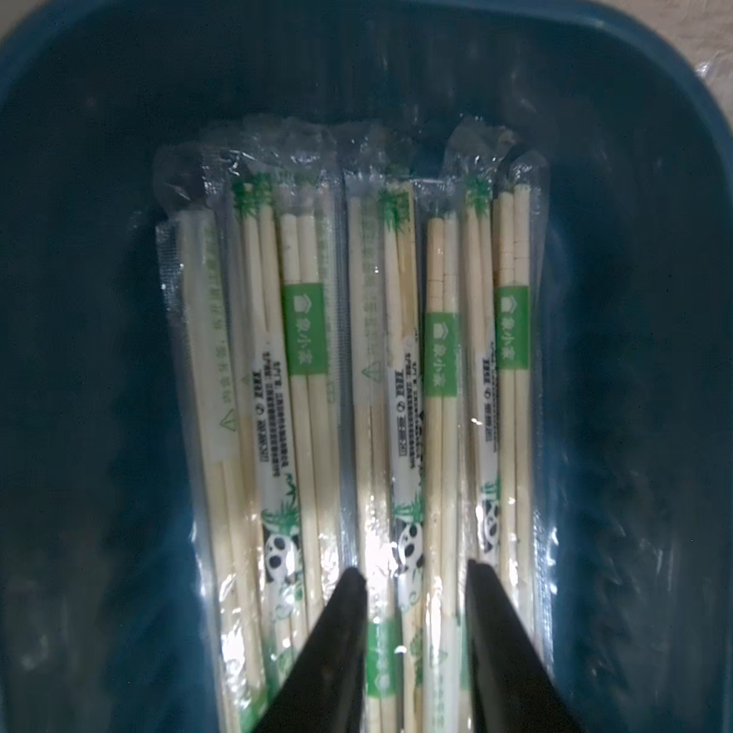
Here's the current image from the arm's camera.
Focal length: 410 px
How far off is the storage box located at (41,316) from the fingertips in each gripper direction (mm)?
76 left / 58 up / 14 forward
